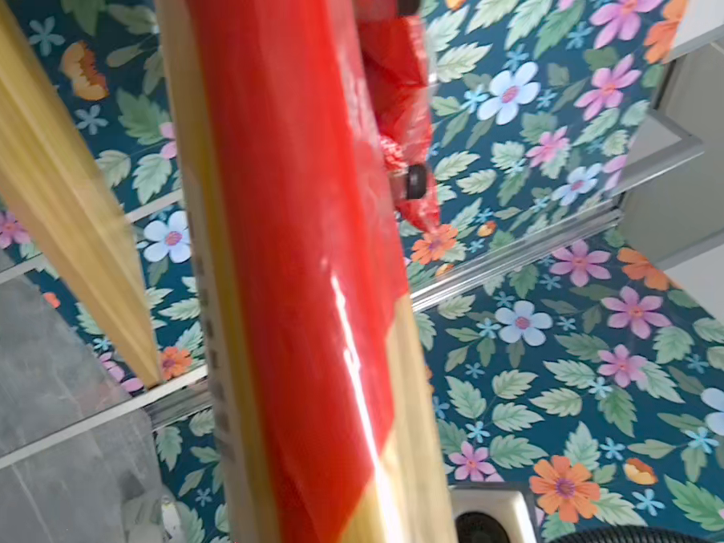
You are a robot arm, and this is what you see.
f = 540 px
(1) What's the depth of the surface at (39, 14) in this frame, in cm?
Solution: Approx. 46.1 cm
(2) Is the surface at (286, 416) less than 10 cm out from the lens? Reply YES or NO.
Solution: YES
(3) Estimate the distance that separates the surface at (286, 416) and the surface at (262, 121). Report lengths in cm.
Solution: Approx. 4.2 cm
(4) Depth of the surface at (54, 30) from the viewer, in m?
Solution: Approx. 0.476 m
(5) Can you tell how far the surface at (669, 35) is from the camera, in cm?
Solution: Approx. 86.1 cm
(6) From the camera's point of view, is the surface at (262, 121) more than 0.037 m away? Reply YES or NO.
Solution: YES
